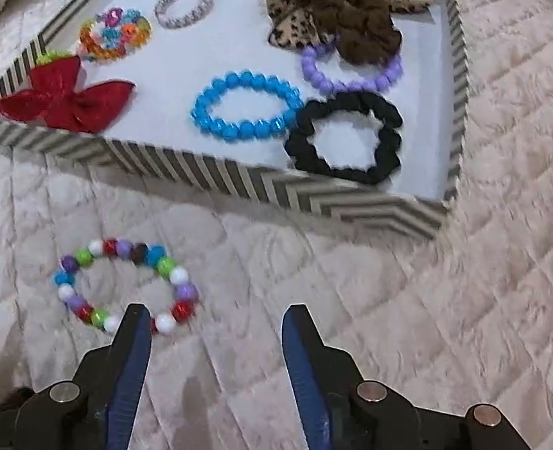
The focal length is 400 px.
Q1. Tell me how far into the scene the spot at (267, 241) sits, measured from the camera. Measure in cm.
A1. 19.6 cm

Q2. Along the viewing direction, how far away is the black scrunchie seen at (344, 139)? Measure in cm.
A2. 21.8 cm

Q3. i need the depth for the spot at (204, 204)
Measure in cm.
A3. 21.1 cm

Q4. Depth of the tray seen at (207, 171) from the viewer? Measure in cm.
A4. 19.1 cm

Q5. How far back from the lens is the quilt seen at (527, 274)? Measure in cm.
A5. 17.1 cm

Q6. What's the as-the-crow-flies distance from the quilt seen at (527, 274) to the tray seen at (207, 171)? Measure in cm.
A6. 17.1 cm

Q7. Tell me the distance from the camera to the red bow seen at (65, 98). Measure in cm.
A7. 24.1 cm

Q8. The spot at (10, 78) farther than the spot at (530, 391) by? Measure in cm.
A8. 11.1 cm

